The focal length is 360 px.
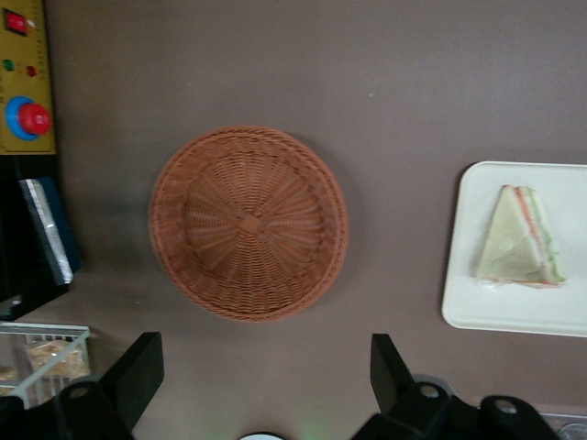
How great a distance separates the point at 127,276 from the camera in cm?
60.8

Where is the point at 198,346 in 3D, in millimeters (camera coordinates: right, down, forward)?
(-173, 215, 630)

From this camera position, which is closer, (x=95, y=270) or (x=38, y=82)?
(x=38, y=82)

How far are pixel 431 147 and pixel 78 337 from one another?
655mm

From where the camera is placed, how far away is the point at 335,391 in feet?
2.057

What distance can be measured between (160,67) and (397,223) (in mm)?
422

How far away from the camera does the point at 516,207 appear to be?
1.698 feet

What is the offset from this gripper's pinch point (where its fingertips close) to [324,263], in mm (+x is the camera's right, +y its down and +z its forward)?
(54, 5, 361)

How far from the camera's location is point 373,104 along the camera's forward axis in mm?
505

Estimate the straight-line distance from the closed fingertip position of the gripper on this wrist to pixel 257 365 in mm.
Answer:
508

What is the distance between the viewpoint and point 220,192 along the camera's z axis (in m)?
0.547

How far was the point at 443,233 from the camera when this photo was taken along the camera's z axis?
1.771 ft

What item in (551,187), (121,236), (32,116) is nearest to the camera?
(32,116)

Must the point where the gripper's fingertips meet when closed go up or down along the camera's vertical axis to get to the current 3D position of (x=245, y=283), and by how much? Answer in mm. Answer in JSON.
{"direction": "down", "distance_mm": 43}

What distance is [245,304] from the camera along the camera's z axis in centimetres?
56.2

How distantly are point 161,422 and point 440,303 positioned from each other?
56.2cm

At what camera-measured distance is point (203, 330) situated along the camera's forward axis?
0.621 m

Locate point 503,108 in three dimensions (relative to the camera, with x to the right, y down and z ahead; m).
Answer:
(0.287, -0.161, 0.490)

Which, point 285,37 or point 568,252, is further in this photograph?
point 568,252

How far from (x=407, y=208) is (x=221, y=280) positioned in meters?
0.315

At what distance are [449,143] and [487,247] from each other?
0.168 m

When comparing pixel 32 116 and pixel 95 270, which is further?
pixel 95 270

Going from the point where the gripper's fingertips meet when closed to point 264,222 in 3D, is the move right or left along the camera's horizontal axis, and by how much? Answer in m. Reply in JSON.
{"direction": "left", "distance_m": 0.036}

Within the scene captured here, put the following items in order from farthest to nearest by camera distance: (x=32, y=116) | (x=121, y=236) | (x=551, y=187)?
(x=121, y=236), (x=551, y=187), (x=32, y=116)

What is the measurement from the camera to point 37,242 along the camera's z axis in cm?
51.1

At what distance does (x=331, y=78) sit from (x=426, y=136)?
0.159 metres

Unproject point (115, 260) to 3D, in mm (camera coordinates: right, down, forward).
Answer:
(-308, 61, 603)
